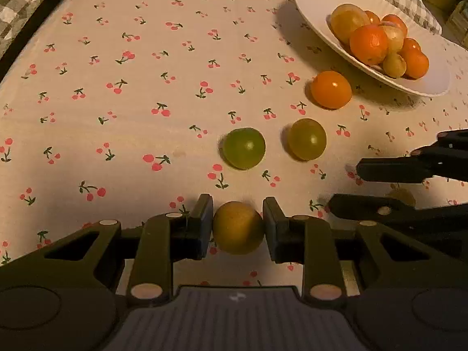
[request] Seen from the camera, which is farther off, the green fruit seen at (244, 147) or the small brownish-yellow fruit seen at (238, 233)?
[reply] I'd go with the green fruit.
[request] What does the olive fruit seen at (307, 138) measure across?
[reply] roughly 3.0cm
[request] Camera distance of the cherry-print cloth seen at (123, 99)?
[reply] 21.4cm from the camera.
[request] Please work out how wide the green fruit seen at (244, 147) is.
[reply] Something like 2.9cm.
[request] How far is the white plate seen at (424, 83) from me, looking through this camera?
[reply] The depth is 28.2cm.
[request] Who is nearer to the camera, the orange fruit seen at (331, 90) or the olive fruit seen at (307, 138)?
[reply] Closer: the olive fruit
